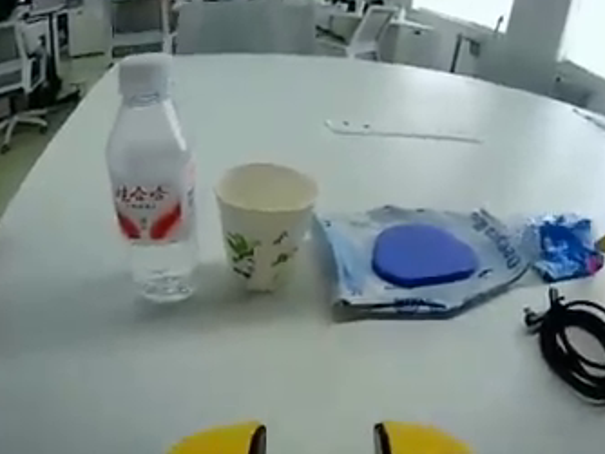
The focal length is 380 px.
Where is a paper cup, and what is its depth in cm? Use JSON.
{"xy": [283, 212], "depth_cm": 24.2}
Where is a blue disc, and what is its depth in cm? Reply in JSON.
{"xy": [415, 254], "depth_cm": 33.8}
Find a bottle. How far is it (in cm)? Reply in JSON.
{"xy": [151, 161], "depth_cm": 19.8}
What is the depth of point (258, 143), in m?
0.498
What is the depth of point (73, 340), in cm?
22.9
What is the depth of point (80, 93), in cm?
270.8
